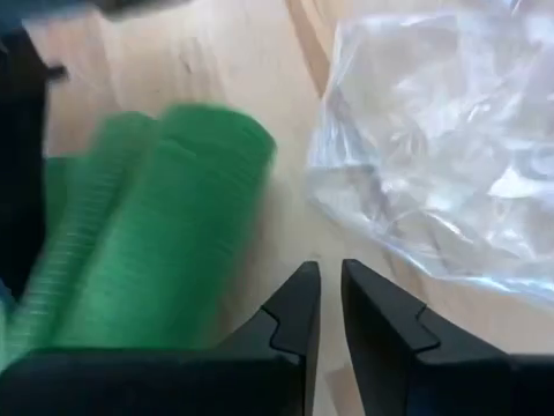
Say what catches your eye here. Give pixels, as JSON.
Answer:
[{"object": "clear bag", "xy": [496, 150]}]

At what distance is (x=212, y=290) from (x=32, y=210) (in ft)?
0.222

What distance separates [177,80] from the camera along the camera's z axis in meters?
0.156

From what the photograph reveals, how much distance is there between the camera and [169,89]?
6.12 inches

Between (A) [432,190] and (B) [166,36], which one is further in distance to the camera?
(B) [166,36]

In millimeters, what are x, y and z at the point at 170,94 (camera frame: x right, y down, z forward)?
(-43, -47, 155)

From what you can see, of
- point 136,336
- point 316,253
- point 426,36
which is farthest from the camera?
point 426,36

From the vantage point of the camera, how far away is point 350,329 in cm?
8.8

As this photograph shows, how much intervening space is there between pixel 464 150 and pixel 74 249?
142 millimetres

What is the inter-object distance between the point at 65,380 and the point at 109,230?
0.295ft

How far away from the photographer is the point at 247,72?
0.509ft

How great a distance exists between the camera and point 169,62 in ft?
0.521

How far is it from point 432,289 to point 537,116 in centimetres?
8.2

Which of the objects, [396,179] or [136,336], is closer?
[136,336]

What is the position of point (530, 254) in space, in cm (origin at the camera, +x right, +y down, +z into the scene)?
(9.0, 1.7, 12.9)

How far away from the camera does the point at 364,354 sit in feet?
0.258

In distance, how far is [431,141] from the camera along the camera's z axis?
0.142m

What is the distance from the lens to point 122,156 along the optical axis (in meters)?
0.126
